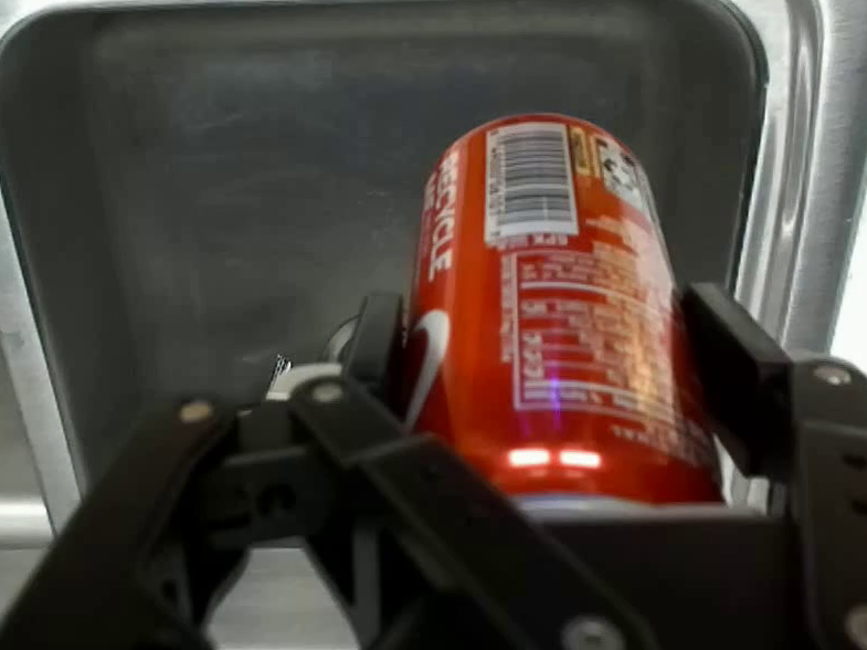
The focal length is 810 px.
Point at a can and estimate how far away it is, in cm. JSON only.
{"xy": [548, 383], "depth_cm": 12.5}
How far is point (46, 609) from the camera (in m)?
0.081
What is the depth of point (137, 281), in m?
0.528
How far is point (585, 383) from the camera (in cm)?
12.5
